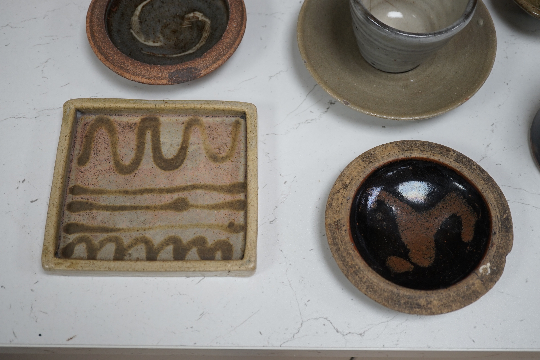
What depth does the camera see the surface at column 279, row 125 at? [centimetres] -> roughly 38.3 cm
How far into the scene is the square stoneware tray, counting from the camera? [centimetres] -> roughly 35.8 cm
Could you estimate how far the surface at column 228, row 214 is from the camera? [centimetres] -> roughly 35.1 cm
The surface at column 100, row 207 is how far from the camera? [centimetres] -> roughly 35.2 cm
